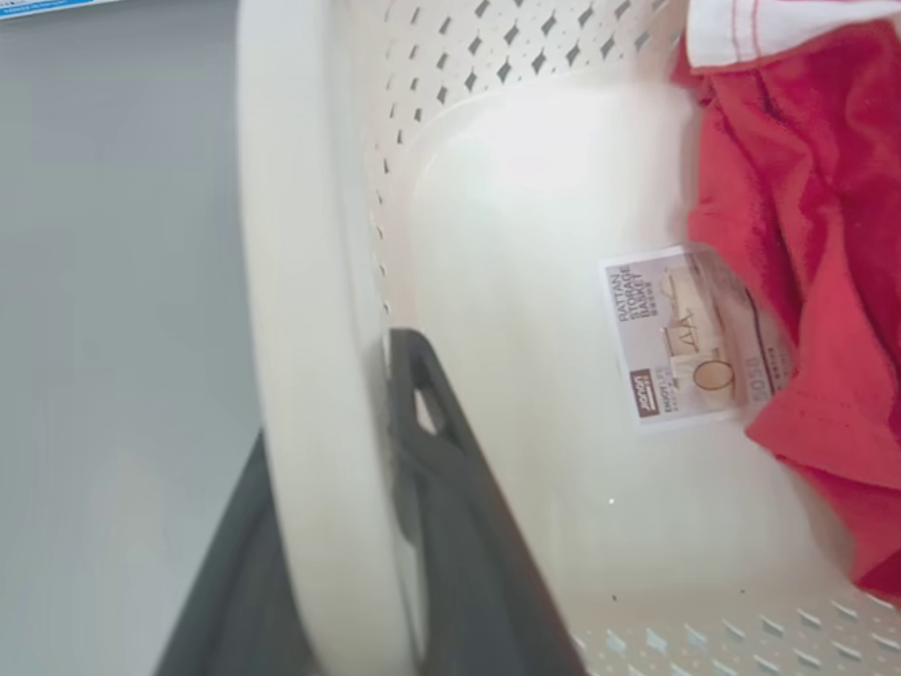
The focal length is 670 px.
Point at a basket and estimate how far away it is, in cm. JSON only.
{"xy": [470, 124], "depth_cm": 23.4}
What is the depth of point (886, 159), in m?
0.180
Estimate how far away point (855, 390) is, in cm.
17.7
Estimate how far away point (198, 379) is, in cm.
23.2
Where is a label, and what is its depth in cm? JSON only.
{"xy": [704, 350], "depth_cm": 22.4}
